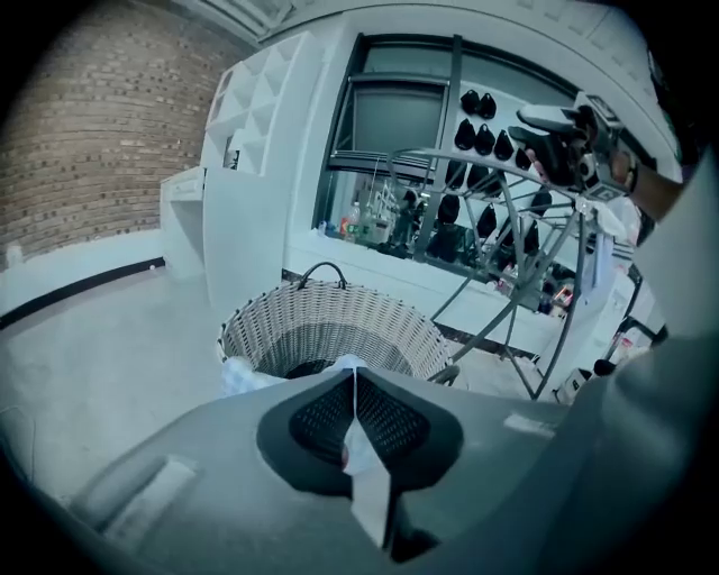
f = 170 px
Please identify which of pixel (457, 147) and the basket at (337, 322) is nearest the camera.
the basket at (337, 322)
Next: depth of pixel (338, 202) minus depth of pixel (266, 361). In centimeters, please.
123.5 cm
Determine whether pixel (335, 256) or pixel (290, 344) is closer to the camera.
pixel (290, 344)
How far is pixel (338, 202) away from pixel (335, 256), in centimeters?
74.7 cm
